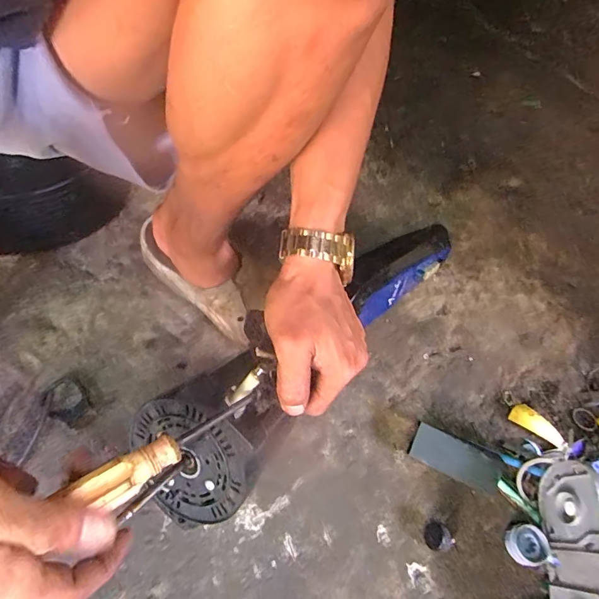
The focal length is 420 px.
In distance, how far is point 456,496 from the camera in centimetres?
46.1

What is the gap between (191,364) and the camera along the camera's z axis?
1.710 ft

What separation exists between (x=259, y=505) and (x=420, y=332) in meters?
0.299

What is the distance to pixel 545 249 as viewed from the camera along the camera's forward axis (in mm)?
683

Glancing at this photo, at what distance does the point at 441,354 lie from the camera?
21.80 inches

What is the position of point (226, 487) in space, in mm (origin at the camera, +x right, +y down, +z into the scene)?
(-58, 149, 335)

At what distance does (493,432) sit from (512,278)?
24.9cm

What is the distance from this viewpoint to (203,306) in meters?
0.526

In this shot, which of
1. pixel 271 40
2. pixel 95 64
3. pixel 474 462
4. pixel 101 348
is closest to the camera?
pixel 271 40

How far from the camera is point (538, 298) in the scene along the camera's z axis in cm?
61.3

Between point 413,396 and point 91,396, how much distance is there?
38.0cm

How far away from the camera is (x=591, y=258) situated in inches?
26.61

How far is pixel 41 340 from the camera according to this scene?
514 mm

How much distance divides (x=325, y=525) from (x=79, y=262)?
46.0 cm

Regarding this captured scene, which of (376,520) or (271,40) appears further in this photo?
(376,520)

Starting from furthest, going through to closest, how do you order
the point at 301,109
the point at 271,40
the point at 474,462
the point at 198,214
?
the point at 474,462
the point at 198,214
the point at 301,109
the point at 271,40

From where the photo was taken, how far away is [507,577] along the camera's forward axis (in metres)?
0.420

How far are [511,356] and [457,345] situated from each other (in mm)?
70

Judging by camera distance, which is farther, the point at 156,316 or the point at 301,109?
the point at 156,316

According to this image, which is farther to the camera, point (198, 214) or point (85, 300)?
point (85, 300)

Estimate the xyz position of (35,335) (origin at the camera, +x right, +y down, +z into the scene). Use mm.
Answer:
(-323, 44, 516)

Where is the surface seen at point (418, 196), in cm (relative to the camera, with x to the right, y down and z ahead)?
(20.1, -17.5, 71.4)

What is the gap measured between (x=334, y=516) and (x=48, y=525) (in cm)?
31.2
